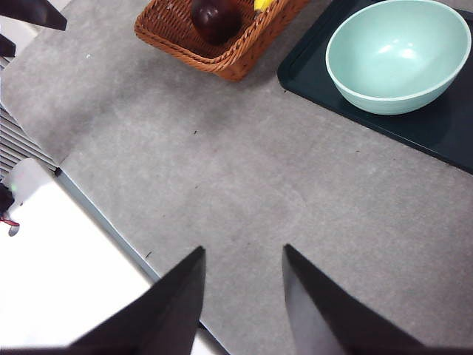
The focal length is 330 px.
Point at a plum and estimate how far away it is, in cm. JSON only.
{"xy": [216, 18], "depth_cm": 42.9}
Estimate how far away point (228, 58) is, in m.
0.368
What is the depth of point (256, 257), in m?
0.325
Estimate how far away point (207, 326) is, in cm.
31.6
